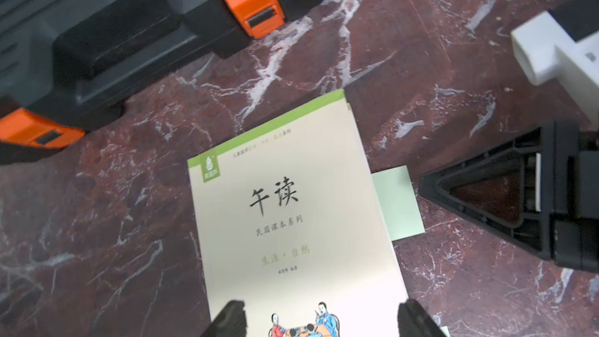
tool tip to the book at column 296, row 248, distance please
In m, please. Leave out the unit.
0.132
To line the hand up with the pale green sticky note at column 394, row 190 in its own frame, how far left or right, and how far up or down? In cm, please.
right 6.1, then down 3.3
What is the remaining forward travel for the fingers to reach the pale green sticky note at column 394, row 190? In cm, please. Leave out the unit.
12.2
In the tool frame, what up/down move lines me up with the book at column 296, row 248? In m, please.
down 0.076
